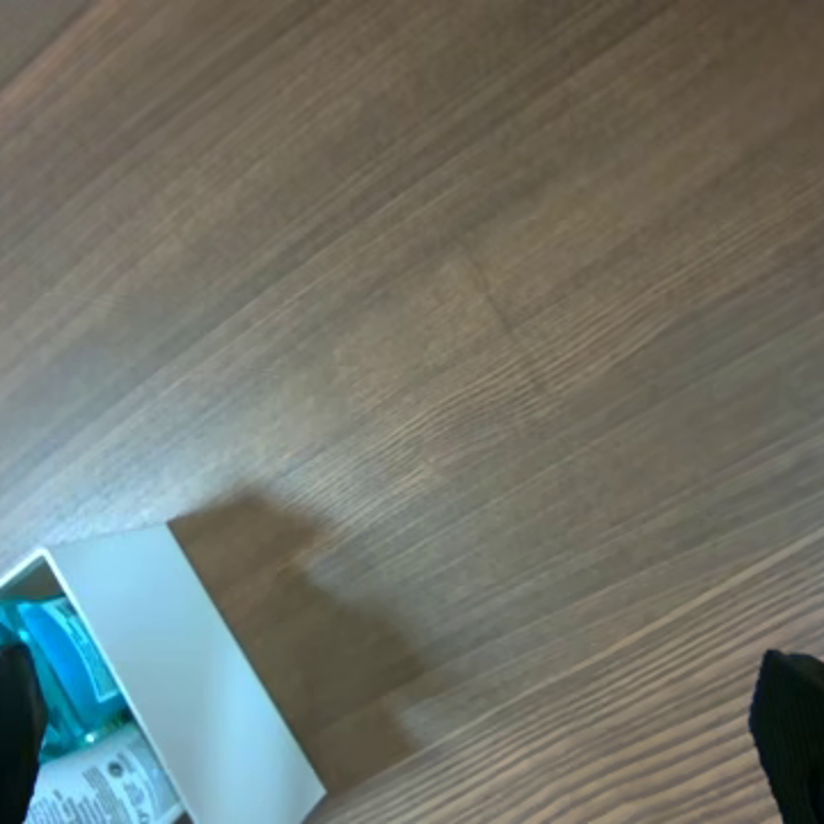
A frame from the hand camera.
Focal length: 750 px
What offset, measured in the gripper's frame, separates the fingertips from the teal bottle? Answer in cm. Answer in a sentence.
Shift 15.6cm left, 19.8cm down and 18.3cm forward.
